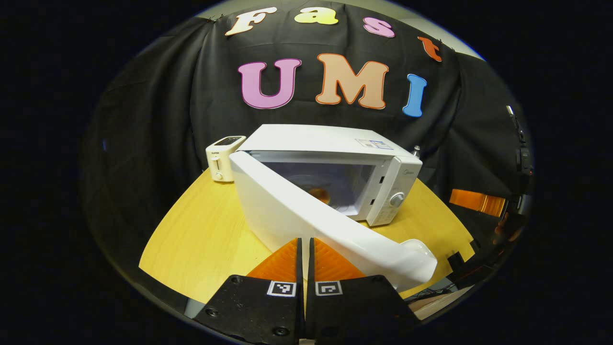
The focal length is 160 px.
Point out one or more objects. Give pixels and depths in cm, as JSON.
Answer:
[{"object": "toaster", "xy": [221, 158], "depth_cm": 51.1}, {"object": "tabletop", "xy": [200, 239], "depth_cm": 30.7}, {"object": "microwave door", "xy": [325, 225], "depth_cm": 13.2}]

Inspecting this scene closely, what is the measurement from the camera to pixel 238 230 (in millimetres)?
363

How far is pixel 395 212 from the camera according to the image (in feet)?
1.17

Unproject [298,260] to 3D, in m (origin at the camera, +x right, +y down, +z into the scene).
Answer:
(-0.007, 0.075, 0.102)

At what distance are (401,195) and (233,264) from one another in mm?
438

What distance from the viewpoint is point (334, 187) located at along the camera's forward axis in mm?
477

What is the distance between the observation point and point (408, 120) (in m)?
0.63

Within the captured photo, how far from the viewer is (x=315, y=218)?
13.9cm

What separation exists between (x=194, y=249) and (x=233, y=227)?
14.3cm

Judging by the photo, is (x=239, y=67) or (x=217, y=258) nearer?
(x=217, y=258)

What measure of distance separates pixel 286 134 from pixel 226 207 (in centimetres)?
32.3

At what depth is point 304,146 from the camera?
288 mm

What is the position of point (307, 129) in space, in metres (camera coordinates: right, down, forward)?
(0.002, -0.150, 0.419)

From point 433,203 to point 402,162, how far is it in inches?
16.72

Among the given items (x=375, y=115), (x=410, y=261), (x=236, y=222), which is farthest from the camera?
(x=375, y=115)

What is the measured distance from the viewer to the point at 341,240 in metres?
0.12

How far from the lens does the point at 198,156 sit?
0.74 metres

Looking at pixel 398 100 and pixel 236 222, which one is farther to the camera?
pixel 398 100
